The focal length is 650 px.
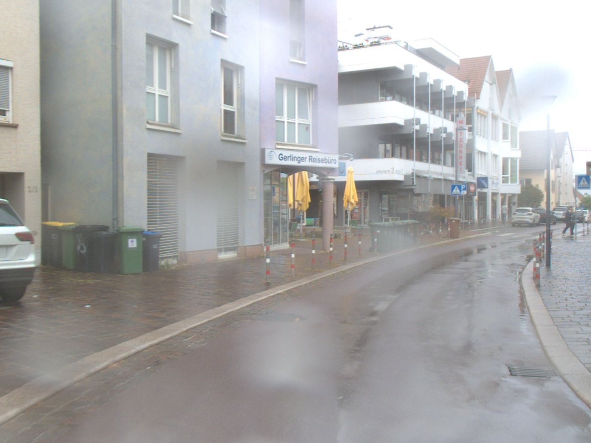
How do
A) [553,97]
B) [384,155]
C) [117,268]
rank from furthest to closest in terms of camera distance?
[384,155] → [553,97] → [117,268]

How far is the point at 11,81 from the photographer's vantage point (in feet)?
51.4

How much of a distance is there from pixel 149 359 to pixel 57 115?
1215 centimetres

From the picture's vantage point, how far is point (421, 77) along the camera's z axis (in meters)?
46.2

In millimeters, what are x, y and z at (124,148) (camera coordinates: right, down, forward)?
(-4075, -1654, 15540)

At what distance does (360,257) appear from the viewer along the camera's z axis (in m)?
21.5

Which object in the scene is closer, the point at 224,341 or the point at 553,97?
the point at 224,341

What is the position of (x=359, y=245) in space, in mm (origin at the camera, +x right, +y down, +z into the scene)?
(2659, 959, 27316)

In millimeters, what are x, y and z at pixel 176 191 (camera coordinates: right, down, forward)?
(-3222, -788, 17647)

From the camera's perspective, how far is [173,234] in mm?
17709

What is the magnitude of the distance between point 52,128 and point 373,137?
30.1 m

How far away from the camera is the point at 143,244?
15088 mm

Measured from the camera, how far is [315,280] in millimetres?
14913

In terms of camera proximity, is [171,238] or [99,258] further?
[171,238]

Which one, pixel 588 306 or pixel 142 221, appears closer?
pixel 588 306

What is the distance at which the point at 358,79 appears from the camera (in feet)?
149

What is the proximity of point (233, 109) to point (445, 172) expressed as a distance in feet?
113

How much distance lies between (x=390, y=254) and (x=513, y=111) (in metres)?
55.4

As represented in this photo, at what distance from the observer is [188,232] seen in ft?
58.4

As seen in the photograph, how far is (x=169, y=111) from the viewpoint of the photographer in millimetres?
17417

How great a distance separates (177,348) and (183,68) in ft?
37.7

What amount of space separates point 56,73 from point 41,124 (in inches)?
67.1

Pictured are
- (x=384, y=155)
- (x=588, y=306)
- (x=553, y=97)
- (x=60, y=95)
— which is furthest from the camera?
(x=384, y=155)
